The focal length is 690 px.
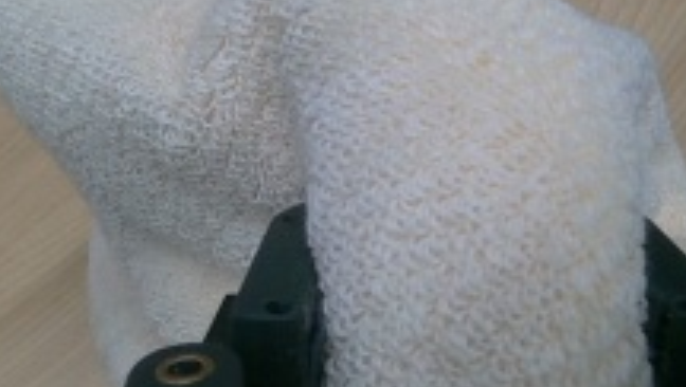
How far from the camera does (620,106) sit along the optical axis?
8.8 centimetres

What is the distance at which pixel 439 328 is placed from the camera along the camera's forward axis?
0.251 ft

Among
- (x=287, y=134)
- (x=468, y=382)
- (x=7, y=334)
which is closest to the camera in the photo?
(x=468, y=382)

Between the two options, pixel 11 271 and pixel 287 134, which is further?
pixel 11 271

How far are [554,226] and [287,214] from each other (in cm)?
4.0

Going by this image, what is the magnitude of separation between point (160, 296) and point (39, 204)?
0.167m

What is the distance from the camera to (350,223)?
85 millimetres

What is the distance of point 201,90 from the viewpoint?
0.323ft

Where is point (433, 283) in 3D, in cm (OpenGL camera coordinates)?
(1.0, -1.0, -7.8)

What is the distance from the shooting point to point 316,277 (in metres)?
0.087

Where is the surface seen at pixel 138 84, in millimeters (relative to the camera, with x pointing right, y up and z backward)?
(-29, 16, -102)

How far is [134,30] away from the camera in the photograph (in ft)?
0.346

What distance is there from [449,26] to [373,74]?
0.037 ft

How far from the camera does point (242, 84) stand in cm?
9.7

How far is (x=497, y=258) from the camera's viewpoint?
77mm

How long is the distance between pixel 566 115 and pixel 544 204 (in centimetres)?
1.3

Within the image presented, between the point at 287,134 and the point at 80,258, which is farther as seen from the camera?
the point at 80,258

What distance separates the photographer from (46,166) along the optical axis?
287mm

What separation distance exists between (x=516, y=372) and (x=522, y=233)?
1.6cm

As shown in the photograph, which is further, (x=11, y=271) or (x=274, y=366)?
(x=11, y=271)

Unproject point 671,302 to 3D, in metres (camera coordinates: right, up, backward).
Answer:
(0.037, -0.012, -0.074)

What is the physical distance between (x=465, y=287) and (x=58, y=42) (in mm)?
73

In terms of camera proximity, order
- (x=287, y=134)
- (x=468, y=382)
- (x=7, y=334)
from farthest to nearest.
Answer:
(x=7, y=334) → (x=287, y=134) → (x=468, y=382)
